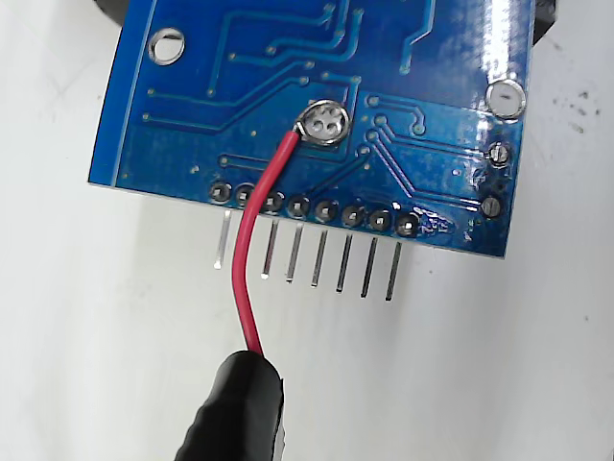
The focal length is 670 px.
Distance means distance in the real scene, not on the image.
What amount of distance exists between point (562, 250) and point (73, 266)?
170 mm

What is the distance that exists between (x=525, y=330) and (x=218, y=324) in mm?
102

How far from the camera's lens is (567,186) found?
208mm

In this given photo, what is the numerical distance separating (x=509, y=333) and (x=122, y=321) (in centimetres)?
13.2

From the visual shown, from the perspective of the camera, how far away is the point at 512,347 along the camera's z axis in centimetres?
20.8

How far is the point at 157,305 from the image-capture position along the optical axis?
0.218 meters

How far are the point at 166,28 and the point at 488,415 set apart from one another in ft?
0.515

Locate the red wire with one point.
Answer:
(240, 260)

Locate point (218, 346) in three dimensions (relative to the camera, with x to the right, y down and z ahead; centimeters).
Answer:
(-3.6, 3.8, 21.6)

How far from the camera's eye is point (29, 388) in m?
0.222

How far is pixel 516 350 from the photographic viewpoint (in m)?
0.208

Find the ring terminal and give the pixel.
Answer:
(324, 123)

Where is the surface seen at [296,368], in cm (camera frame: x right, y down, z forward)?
(-0.9, 4.4, 21.4)

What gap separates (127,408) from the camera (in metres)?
0.219

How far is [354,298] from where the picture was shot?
0.213 meters

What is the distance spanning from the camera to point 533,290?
20.8 centimetres
